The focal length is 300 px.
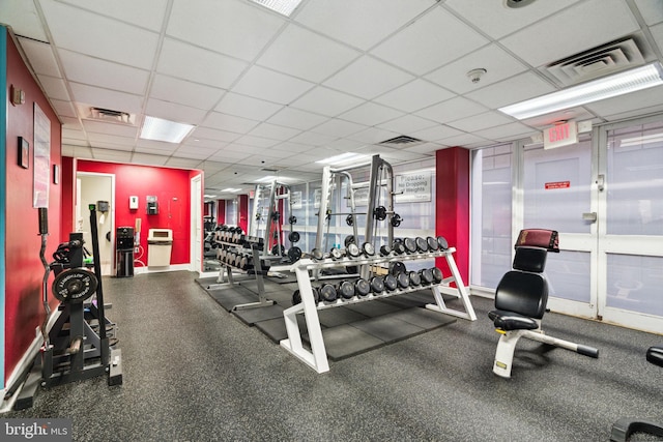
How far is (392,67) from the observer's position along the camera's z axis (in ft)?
8.26

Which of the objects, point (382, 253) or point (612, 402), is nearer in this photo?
point (612, 402)

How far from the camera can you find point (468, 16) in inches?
74.1

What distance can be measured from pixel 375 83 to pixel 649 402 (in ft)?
10.4

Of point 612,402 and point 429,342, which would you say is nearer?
point 612,402

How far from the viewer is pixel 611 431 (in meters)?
1.75

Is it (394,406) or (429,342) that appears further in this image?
(429,342)

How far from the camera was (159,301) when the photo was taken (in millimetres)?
4465

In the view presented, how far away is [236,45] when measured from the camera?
7.23ft

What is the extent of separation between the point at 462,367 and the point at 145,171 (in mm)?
6956

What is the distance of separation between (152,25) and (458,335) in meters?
3.79

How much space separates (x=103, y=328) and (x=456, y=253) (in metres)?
4.75

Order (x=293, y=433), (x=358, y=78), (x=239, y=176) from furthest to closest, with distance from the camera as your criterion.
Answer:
(x=239, y=176) → (x=358, y=78) → (x=293, y=433)

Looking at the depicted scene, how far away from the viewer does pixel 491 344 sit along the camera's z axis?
9.94 ft

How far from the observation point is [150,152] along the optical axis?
5680 mm

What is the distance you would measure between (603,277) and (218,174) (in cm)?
792

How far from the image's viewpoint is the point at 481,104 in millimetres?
3244

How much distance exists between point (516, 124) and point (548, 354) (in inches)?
107

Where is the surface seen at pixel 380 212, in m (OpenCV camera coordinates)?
(0.85, -0.14, 5.25)

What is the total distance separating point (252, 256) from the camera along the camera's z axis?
439 cm

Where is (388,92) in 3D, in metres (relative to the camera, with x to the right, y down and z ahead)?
(0.57, -1.27, 3.00)

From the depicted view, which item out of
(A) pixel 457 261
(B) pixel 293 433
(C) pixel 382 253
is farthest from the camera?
(A) pixel 457 261

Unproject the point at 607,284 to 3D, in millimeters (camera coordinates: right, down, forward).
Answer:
(3463, 793, 3814)
